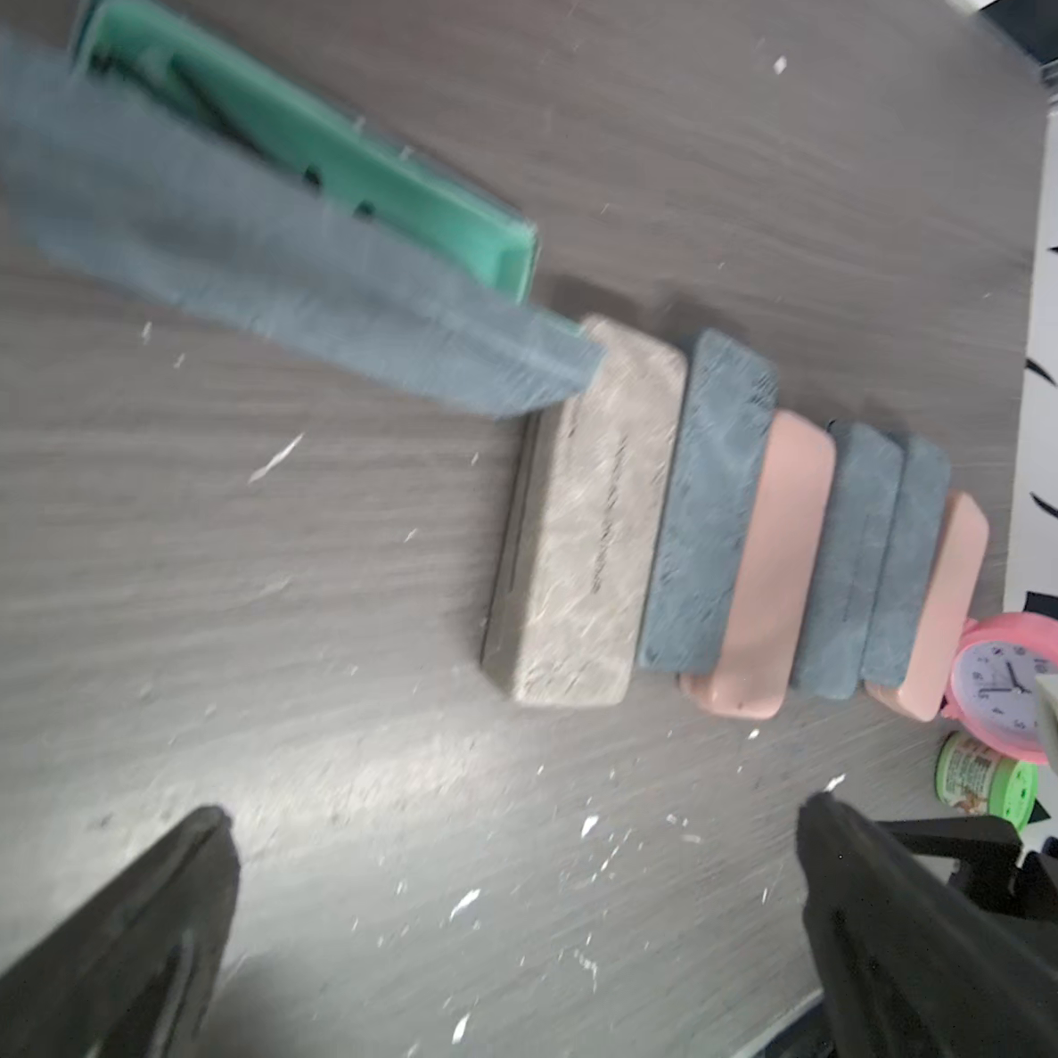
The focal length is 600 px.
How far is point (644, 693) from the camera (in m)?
0.34
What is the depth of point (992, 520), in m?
0.55
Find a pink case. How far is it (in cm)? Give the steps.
Position in the image: (746, 684)
Edge pixels: (722, 715), (824, 433)
Apparent size = √((824 - 722)² + (715 - 433)²) = 300 px
Real size ≈ 16.6 cm
Depth = focal length × real size / apparent size = 600 × 16.6 / 300 = 33.2 cm
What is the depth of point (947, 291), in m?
0.48
